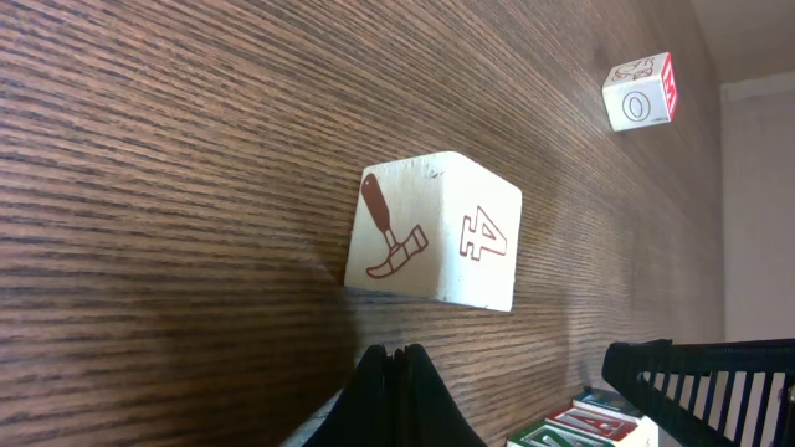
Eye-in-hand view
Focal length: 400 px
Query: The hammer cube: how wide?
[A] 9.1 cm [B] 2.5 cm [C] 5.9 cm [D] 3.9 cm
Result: [D]
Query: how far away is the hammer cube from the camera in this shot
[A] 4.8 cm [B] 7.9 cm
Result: [B]
